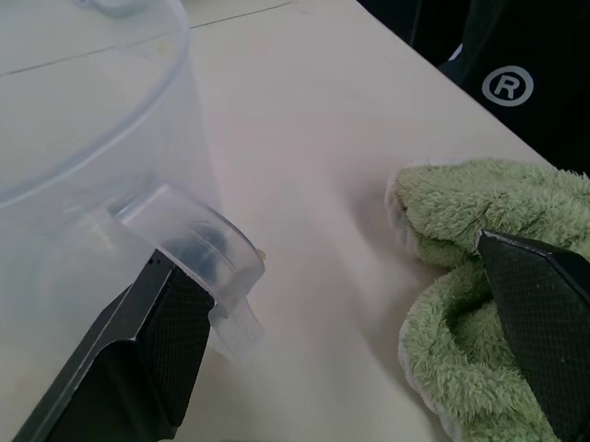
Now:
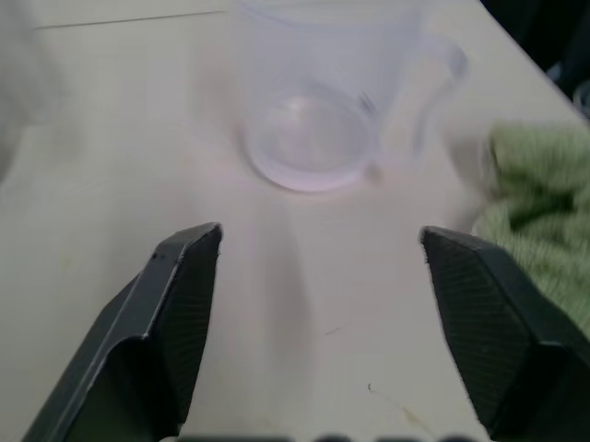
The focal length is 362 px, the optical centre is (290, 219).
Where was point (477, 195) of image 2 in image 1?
[398, 270]
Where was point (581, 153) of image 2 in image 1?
[524, 210]
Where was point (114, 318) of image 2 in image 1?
on the gripper
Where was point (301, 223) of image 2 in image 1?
hidden
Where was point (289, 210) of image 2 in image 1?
hidden
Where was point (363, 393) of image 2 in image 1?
out of view
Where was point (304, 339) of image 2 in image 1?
out of view
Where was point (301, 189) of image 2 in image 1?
hidden
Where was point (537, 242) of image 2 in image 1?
[492, 352]
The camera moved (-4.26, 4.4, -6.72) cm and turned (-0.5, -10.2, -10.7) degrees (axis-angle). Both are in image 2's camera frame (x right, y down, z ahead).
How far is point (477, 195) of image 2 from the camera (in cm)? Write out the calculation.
Match in image 1: (398, 270)
Lens distortion: small
Without the rotation = (398, 270) rotated by (0.5, 10.2, 10.7) degrees = (460, 297)
Disparity in y = 297 - 195 = 102 px
Pixels from centre = 297 - 219 = 78 px
Depth = (focal length * move down - pixels from centre * move ahead) / disparity = (362 * 4.4 - 78 * (-6.72)) / 102 = (1592.8 - (-524.16)) / 102 = 2116.96 / 102 = 20.8 cm
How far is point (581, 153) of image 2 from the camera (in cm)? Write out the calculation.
Match in image 1: (524, 210)
Lens distortion: too large to triangulate
Estimated depth ≈ 16.9 cm
